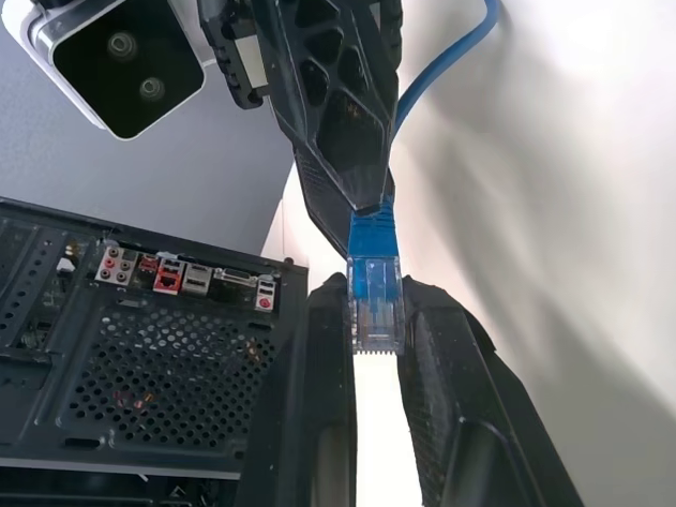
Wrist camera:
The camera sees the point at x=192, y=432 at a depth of 273 mm.
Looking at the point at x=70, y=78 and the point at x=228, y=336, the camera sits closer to the point at x=70, y=78.
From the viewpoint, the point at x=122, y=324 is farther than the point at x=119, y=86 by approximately 168 mm.
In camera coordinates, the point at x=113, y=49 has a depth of 122 mm.
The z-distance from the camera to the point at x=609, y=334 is 110 mm.
